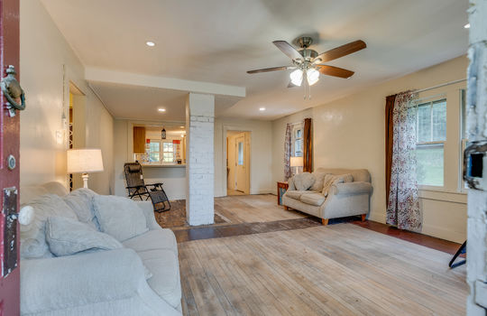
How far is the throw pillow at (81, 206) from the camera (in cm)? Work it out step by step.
Edges: (72, 191), (99, 229)
True span ≈ 35.5 cm
Span in pixels = √((99 − 72)² + (229 − 191)²) = 47 px
Focal length ≈ 230 px
Depth = focal length × true span ÷ span in pixels = 230 × 35.5 ÷ 47 = 173.7 cm
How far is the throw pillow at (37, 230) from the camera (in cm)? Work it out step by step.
Edges: (48, 194), (48, 257)
True span ≈ 32.5 cm
Span in pixels = 257 − 194 = 63 px
Depth = focal length × true span ÷ span in pixels = 230 × 32.5 ÷ 63 = 118.7 cm
